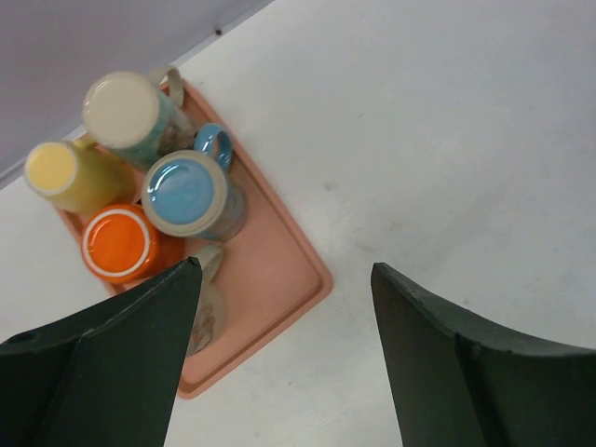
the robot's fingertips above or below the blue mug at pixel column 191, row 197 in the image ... below
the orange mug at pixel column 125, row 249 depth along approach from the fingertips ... 135 millimetres
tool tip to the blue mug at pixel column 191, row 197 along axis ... 157 millimetres
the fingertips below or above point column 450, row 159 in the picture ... below
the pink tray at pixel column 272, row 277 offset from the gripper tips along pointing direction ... 156 millimetres
